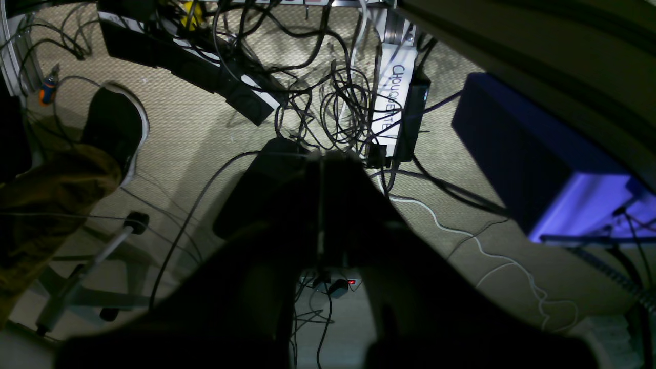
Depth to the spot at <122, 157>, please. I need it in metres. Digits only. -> 0.621
